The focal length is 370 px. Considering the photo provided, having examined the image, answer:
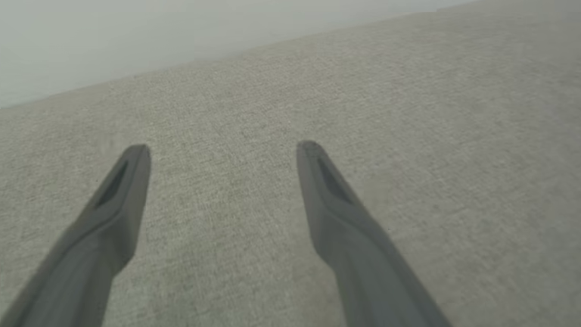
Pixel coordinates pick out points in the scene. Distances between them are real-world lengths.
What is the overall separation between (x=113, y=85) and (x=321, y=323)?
0.813 ft

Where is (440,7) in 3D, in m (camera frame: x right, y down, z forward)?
(0.238, -0.247, 0.592)

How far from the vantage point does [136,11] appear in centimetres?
42.0

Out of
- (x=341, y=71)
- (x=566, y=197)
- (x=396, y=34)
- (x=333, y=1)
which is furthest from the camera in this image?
(x=333, y=1)

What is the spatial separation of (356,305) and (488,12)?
0.382m

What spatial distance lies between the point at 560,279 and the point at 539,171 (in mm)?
57

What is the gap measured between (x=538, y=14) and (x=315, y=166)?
0.354m

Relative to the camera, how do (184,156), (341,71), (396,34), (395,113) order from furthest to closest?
(396,34), (341,71), (395,113), (184,156)

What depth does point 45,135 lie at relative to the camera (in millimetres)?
218

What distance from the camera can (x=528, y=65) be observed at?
256mm

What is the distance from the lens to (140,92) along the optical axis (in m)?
0.264

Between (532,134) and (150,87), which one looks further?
(150,87)

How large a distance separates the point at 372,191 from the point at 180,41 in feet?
1.264

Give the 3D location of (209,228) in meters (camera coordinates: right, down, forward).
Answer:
(-0.034, 0.027, 0.154)

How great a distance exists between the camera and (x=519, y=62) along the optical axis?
260mm

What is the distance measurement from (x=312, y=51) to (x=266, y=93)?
0.292 ft

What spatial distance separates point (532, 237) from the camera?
0.149m

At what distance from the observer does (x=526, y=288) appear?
13.4 cm

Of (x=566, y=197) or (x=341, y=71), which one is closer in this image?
(x=566, y=197)

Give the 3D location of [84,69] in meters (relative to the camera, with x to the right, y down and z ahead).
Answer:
(-0.262, -0.120, 0.433)

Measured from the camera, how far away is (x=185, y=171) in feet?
0.598

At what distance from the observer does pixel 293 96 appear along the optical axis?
0.776ft
